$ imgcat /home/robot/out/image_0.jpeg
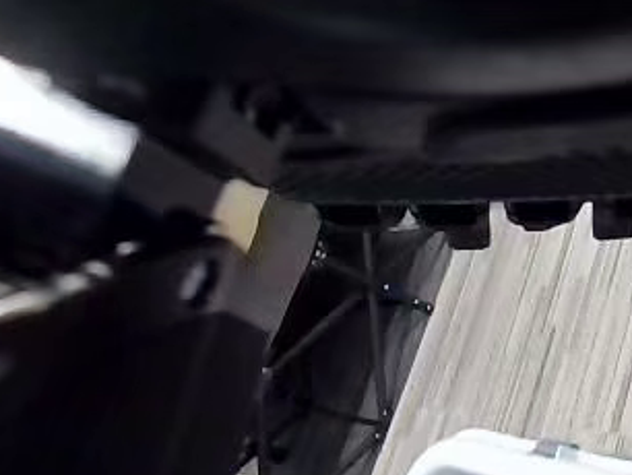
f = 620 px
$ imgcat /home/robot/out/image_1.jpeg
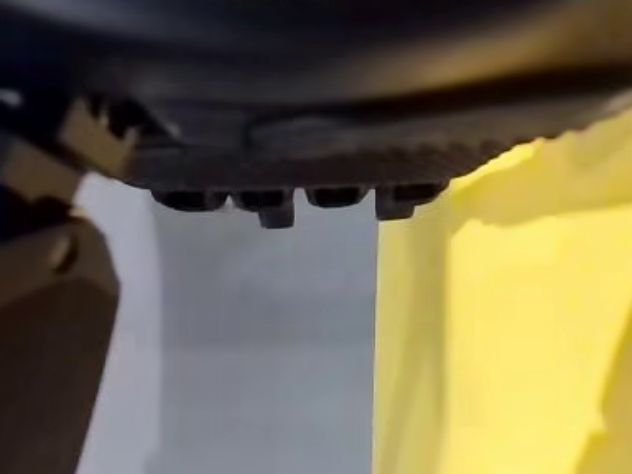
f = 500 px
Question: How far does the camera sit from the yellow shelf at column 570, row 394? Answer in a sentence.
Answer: The distance between the lens and the yellow shelf at column 570, row 394 is 0.153 m.

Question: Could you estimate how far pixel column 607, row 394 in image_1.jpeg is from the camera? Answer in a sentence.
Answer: The photo places pixel column 607, row 394 in image_1.jpeg at a depth of 0.141 m.

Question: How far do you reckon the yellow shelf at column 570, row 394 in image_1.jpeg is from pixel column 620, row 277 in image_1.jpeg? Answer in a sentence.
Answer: The yellow shelf at column 570, row 394 in image_1.jpeg and pixel column 620, row 277 in image_1.jpeg are 0.037 m apart.

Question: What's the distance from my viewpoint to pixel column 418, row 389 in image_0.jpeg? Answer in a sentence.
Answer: From the lens, pixel column 418, row 389 in image_0.jpeg is about 1.465 m away.

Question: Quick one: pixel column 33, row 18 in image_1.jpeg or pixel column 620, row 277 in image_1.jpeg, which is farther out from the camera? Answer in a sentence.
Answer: Of pixel column 620, row 277 in image_1.jpeg and pixel column 33, row 18 in image_1.jpeg, the one farther from the camera is pixel column 620, row 277 in image_1.jpeg.

